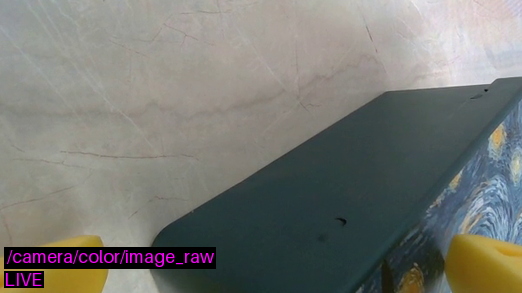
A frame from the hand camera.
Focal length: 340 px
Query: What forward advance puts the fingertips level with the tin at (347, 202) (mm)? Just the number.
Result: 11
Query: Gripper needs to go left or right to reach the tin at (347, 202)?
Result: right
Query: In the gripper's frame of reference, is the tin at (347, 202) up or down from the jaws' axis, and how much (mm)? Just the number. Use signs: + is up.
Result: +9
